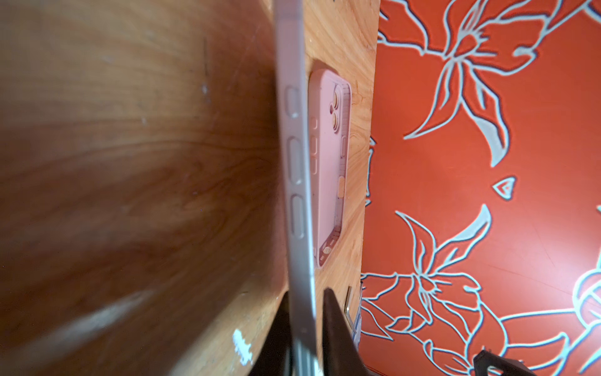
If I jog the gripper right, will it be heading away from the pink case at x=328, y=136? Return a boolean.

false

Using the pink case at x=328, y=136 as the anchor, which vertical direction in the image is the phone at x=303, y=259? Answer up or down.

down

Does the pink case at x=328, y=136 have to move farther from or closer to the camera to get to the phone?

closer

